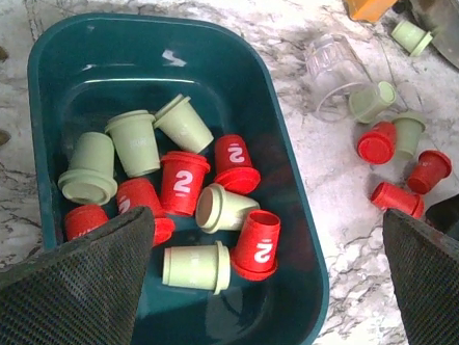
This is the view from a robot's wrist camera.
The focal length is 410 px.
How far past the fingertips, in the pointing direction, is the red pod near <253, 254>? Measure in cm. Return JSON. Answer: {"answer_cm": 5.3}
